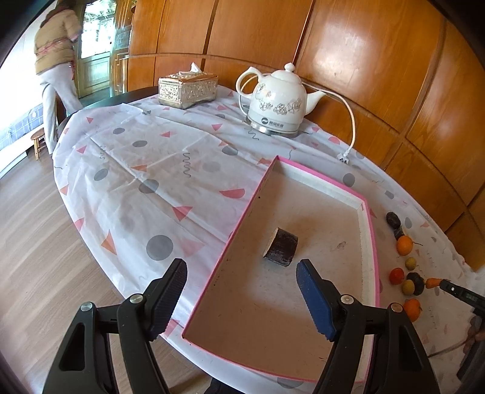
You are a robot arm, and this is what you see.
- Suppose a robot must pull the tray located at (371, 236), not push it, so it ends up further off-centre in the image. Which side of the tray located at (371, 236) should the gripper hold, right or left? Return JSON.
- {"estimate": "right"}
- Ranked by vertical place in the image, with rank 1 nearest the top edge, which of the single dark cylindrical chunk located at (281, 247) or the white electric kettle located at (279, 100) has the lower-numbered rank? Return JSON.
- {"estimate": "the white electric kettle"}
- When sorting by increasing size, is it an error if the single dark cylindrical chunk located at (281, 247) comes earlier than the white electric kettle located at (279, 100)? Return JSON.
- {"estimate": "no"}
